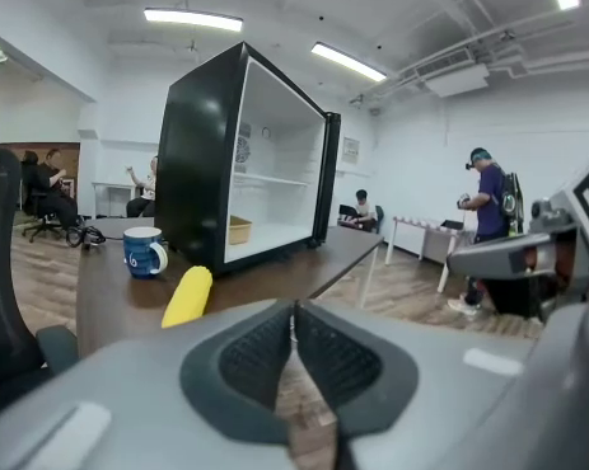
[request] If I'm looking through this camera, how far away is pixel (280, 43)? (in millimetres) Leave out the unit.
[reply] 2281
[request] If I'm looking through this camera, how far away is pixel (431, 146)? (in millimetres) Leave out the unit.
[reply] 2974
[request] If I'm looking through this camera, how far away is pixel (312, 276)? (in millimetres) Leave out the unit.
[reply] 497
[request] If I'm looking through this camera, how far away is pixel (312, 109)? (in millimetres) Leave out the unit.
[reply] 523
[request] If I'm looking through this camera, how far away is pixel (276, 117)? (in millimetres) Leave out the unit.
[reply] 597
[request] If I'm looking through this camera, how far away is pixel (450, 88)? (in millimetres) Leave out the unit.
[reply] 2024
